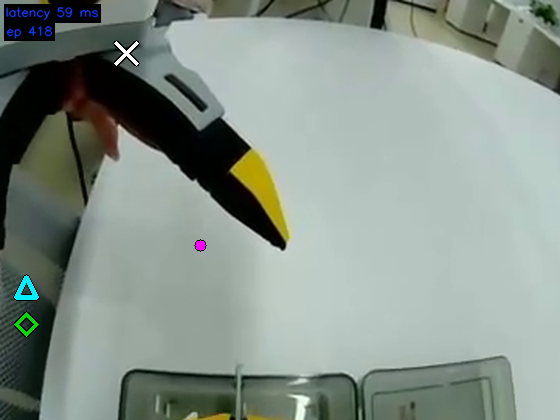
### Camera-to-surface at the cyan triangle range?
192 millimetres

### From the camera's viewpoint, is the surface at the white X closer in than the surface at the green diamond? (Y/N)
Y

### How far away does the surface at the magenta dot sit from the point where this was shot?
234 millimetres

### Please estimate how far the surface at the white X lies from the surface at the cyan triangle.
190 millimetres

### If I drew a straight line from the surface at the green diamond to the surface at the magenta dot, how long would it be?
154 millimetres

